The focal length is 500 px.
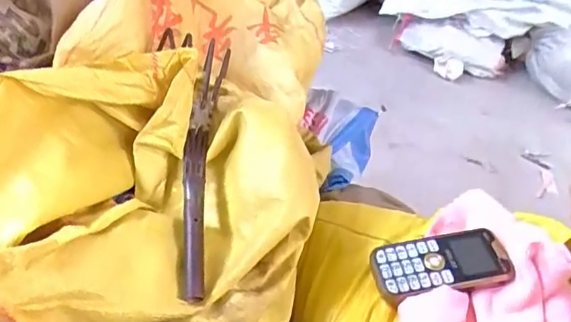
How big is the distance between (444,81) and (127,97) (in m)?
1.588

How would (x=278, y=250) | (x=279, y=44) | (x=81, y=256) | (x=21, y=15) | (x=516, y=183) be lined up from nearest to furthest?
(x=81, y=256) < (x=278, y=250) < (x=21, y=15) < (x=279, y=44) < (x=516, y=183)

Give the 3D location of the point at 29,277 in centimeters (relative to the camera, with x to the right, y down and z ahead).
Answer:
(-17.5, 8.0, 35.0)

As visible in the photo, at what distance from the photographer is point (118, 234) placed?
0.402 meters

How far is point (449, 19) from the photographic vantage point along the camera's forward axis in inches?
83.65

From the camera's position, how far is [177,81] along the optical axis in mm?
460

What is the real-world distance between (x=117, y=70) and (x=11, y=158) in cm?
11.4

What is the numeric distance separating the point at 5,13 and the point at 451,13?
1.894m

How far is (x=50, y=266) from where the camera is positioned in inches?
14.20

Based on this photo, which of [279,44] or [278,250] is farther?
[279,44]

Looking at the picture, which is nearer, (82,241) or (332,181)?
(82,241)

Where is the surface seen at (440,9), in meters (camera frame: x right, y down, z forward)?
(0.639, -0.626, 2.065)

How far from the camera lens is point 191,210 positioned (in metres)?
0.447

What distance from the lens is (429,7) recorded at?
208.2cm

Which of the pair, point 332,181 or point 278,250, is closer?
point 278,250

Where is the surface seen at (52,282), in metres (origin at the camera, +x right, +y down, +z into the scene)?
(-0.164, 0.086, 0.358)

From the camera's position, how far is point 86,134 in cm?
45.9

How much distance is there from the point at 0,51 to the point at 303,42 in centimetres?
33.6

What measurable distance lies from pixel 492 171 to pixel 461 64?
0.600 m

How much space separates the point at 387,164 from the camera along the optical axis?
57.09 inches

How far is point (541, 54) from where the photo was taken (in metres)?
2.083

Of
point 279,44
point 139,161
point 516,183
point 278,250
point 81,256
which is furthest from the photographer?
point 516,183

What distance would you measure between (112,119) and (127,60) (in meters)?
0.061
